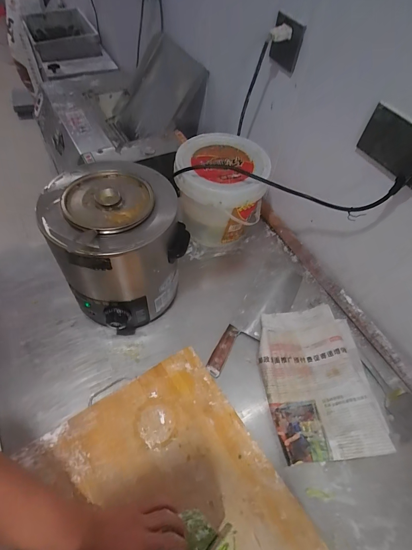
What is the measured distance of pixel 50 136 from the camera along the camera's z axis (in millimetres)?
1080

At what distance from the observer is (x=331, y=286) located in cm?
77.4

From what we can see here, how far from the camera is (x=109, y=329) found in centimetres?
67.9

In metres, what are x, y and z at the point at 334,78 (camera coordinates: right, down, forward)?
(0.292, -0.447, 0.699)

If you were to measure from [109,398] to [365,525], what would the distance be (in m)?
0.493

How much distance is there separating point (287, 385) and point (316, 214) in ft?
1.350

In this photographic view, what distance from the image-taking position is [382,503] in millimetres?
536

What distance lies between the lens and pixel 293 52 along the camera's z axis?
640 millimetres

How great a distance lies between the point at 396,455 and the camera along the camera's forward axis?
58.2 centimetres

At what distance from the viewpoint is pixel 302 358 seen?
66.6cm

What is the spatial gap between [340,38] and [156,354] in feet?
2.468

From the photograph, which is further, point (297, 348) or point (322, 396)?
point (297, 348)

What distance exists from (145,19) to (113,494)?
1489 millimetres

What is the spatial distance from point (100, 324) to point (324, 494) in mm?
537

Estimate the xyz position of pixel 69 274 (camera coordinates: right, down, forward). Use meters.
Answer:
(-0.250, 0.000, 0.565)

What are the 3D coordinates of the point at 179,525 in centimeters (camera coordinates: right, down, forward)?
(-3.9, 36.6, 45.1)

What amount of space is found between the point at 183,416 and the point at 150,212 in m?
0.377

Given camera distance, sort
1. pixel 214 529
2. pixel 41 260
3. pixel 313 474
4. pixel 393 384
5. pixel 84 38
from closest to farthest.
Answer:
1. pixel 214 529
2. pixel 313 474
3. pixel 393 384
4. pixel 41 260
5. pixel 84 38

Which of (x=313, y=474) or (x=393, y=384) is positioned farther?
(x=393, y=384)

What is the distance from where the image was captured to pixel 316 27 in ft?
1.934

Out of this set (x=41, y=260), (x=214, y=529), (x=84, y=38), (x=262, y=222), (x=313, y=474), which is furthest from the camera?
(x=84, y=38)

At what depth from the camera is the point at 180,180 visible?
2.309ft

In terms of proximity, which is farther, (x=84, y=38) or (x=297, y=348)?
(x=84, y=38)
